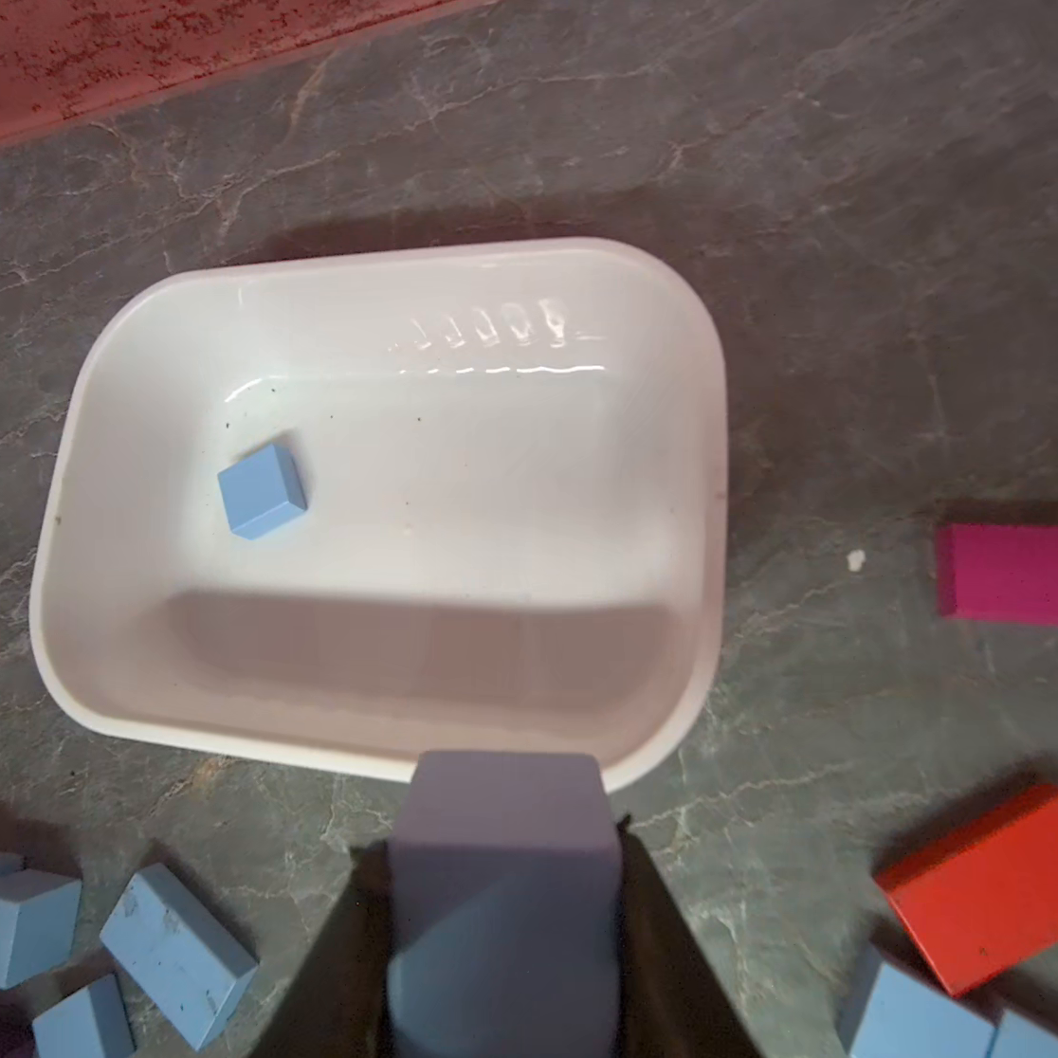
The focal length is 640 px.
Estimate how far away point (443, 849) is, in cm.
8.1
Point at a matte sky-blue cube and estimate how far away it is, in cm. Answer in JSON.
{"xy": [504, 932], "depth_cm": 8.0}
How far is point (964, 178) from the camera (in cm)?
24.7
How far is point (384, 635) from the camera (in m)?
0.265
